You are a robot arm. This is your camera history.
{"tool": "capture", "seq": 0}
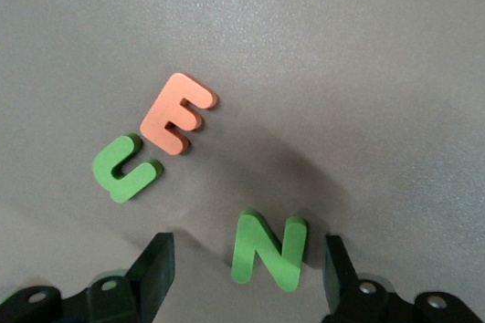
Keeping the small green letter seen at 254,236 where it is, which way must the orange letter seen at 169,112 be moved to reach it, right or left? Right.
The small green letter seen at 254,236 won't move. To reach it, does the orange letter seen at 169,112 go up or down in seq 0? Down.
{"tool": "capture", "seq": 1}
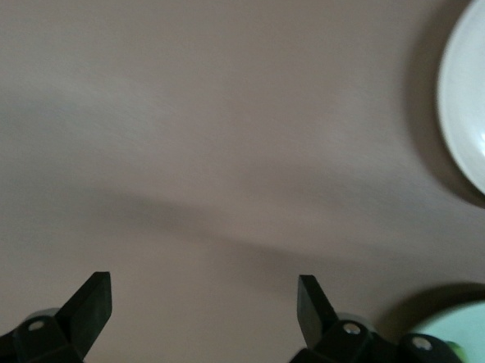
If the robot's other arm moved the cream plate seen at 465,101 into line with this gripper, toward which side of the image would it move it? Left.
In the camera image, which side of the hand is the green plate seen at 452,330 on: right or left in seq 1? Right.
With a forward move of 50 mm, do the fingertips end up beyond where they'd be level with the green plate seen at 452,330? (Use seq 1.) Nope.
